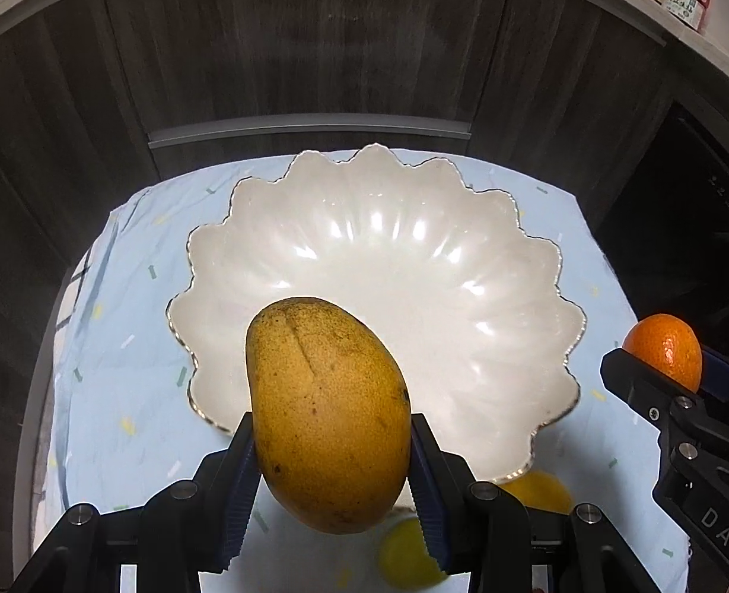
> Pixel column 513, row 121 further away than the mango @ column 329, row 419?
Yes.
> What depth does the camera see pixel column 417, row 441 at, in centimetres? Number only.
9.8
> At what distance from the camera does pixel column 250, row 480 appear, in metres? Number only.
0.086
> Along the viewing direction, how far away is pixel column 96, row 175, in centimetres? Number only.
55.8
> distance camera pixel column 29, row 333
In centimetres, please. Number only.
57.8
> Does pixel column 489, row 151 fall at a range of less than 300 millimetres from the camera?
No.
